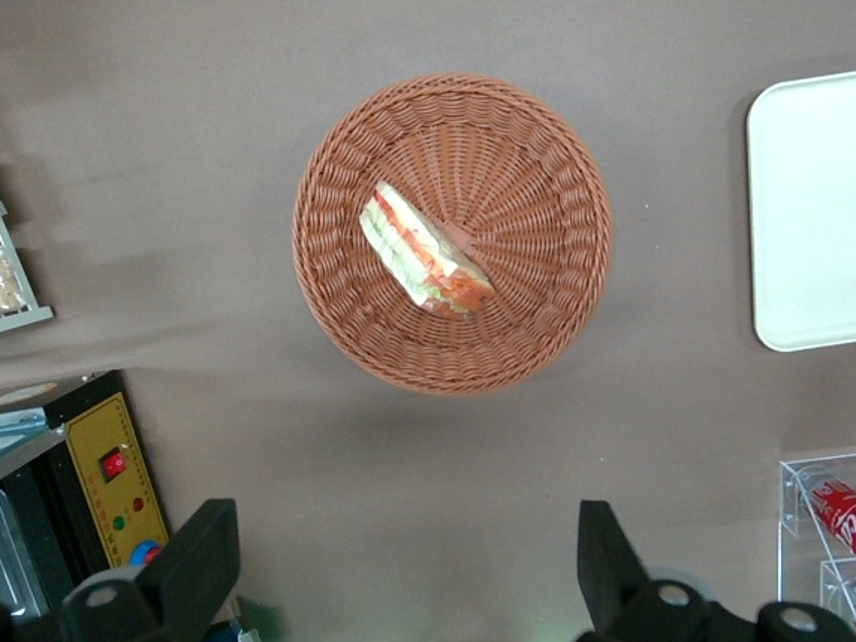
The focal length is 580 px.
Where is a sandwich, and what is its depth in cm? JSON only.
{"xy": [422, 249], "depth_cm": 48.5}
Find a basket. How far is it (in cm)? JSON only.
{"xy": [557, 181], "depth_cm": 55.3}
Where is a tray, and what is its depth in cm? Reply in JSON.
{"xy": [849, 204], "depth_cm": 57.5}
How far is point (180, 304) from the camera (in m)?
0.605
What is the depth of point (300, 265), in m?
0.538
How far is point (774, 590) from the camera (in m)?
0.675
